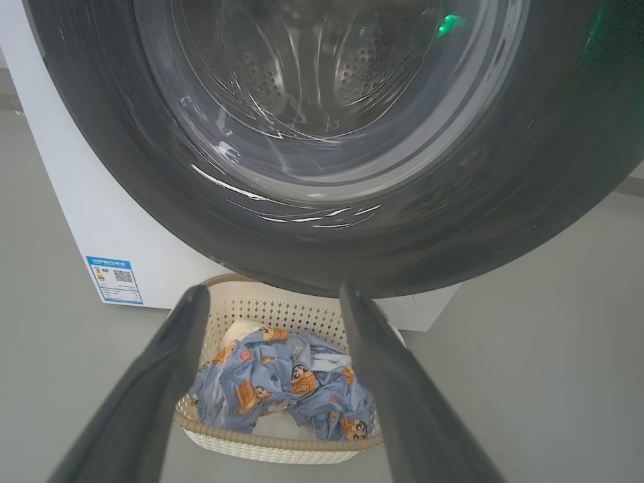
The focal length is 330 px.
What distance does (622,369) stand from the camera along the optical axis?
0.650 m

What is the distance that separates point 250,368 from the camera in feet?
1.318

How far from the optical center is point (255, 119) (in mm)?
373

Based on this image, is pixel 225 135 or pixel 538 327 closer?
pixel 225 135

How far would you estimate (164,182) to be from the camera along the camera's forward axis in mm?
349

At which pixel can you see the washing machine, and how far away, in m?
(80, 200), 0.387 m

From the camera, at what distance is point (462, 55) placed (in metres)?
0.313

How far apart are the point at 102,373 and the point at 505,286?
31.13 inches

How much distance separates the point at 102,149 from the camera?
0.317 meters

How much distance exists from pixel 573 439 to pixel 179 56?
74.7 centimetres

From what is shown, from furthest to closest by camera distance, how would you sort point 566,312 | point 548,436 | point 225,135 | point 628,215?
point 628,215 > point 566,312 > point 548,436 > point 225,135

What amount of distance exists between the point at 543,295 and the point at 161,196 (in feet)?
2.595

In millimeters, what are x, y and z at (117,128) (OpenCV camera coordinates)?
(-202, -112, 306)

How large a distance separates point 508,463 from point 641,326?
498 mm

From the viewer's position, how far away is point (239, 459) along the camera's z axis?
422 millimetres

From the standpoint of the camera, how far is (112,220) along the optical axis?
0.410 meters

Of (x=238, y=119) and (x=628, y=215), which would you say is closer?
(x=238, y=119)

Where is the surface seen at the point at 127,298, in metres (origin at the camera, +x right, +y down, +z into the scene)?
(-0.323, 0.097, 0.522)
